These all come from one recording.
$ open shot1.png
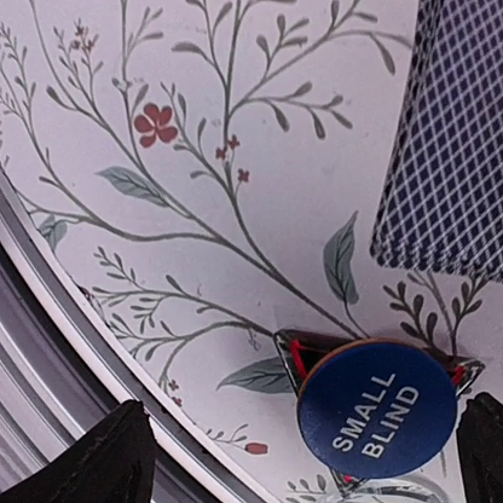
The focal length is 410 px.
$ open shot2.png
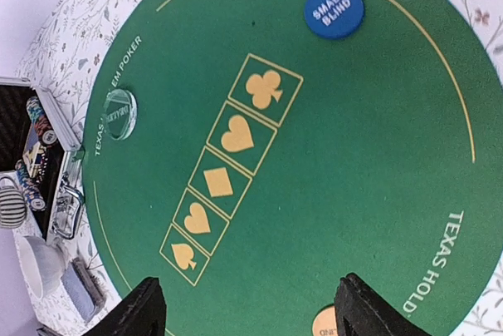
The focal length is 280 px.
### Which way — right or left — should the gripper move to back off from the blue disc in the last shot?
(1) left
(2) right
1

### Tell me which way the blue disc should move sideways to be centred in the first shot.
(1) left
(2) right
1

